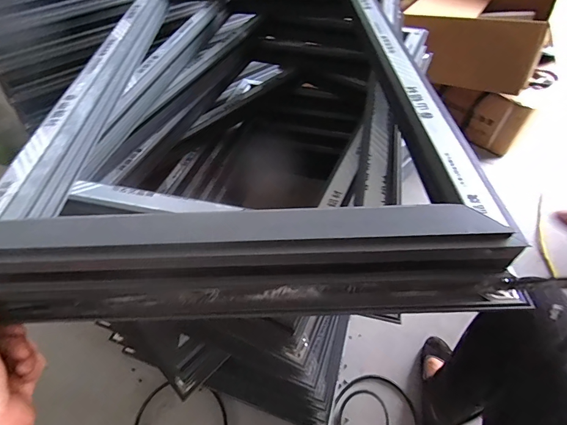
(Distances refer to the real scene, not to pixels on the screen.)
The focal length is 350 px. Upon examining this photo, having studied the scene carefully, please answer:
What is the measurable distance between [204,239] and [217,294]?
48 millimetres

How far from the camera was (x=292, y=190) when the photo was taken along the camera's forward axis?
138.4cm

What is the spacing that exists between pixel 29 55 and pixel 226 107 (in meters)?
0.530

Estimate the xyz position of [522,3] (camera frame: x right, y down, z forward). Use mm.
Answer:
(1052, -928, 1525)

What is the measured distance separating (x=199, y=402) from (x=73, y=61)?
985 millimetres

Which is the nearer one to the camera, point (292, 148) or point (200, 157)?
point (200, 157)

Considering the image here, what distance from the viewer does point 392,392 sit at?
0.934 meters

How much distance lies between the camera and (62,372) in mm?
930

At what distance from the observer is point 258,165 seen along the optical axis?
133.3 cm

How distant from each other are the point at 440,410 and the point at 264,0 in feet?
3.756

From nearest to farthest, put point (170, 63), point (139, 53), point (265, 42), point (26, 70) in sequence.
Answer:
point (139, 53)
point (170, 63)
point (26, 70)
point (265, 42)

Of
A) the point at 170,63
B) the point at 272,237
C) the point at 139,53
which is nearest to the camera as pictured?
the point at 272,237

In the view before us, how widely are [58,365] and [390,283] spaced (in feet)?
3.181

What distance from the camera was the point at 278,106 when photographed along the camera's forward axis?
121.7cm

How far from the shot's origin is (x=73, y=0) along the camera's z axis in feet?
2.883

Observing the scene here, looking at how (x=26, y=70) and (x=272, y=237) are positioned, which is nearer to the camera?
(x=272, y=237)

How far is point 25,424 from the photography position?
30.9cm

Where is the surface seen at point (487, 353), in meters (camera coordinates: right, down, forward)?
(0.429, 0.294, 0.792)

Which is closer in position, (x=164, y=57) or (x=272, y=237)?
(x=272, y=237)

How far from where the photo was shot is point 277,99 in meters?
1.198

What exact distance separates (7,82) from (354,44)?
94.4cm

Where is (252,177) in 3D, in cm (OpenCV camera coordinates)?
(-12.2, -13.7, 135.0)

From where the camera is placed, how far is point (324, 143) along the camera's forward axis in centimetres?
129.0
